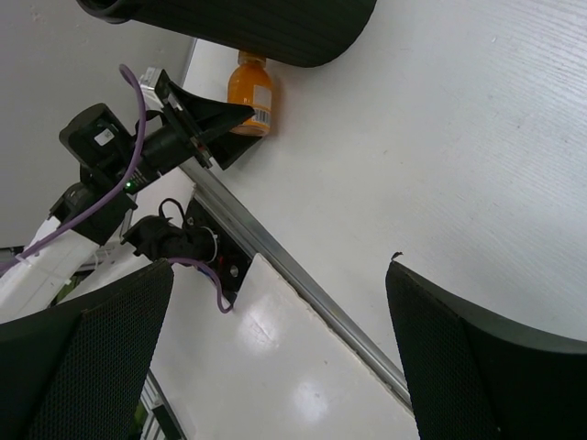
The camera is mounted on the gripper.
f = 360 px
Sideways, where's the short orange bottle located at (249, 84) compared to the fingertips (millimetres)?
55 millimetres left.
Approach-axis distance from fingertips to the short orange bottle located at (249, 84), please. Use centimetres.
About 37 centimetres, forward only.
